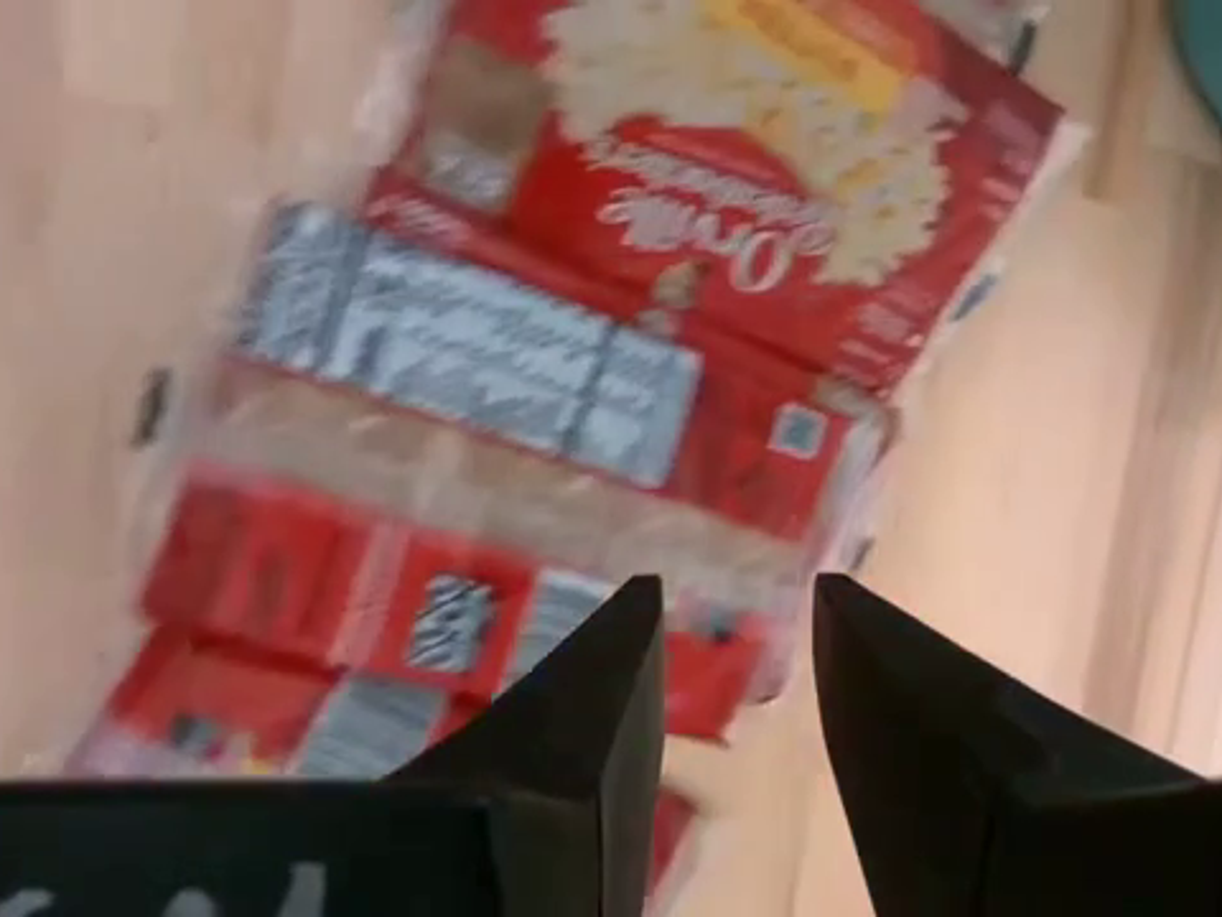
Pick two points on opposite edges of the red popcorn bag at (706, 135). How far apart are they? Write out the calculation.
Physical size ≈ 16.3 cm
Opposite edges: (439, 44), (996, 234)
Apparent size = √((996 - 439)² + (234 - 44)²) = 589 px
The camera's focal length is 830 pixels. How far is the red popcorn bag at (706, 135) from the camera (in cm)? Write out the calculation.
Distance = focal length × physical size / apparent size = 830 × 16.3 / 589 = 23.0 cm
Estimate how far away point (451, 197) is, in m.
0.204
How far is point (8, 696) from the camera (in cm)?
19.7
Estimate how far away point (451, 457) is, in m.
0.204
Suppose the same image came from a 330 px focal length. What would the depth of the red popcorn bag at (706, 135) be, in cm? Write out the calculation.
Distance = focal length × physical size / apparent size = 330 × 16.3 / 589 = 9.1 cm
